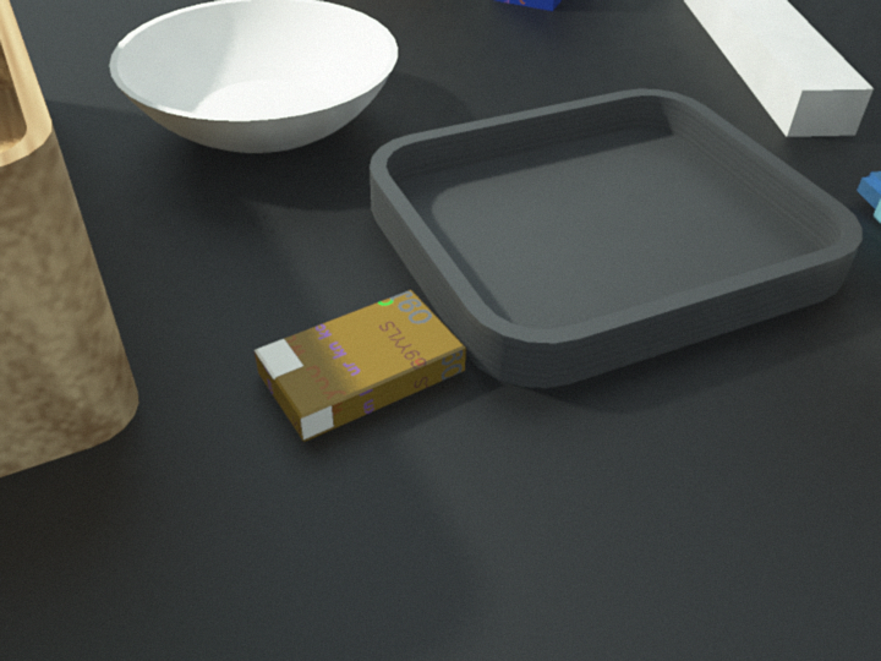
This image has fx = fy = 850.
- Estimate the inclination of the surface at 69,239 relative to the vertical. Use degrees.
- 0°.
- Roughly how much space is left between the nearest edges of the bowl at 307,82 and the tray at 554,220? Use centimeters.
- 2.3 centimetres.
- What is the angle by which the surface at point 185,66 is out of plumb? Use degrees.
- 44°.
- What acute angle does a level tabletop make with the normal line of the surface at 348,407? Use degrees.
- 0°.
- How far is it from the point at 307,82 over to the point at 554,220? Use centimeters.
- 16.1 centimetres.
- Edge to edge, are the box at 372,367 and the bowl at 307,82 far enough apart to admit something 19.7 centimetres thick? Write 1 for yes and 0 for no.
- 0
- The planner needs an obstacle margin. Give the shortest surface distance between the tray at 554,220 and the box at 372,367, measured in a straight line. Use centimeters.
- 0.5 centimetres.
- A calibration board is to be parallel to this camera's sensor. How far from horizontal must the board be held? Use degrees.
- 48°.
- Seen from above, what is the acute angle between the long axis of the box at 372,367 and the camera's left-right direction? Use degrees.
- 33°.
